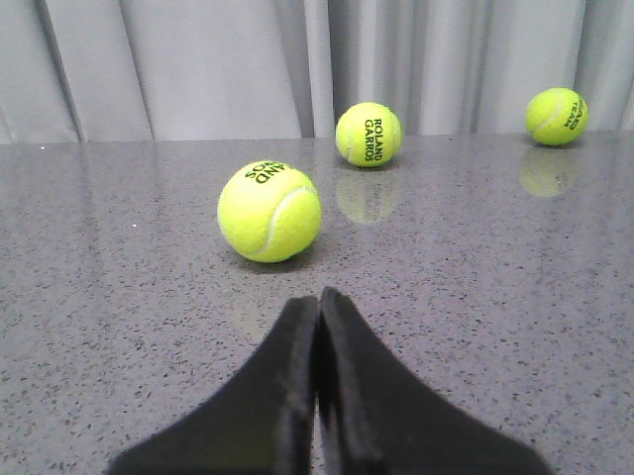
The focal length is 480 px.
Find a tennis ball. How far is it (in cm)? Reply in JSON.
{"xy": [269, 207], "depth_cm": 29.5}
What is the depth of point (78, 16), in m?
0.585
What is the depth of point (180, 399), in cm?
21.8
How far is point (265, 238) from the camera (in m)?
0.300
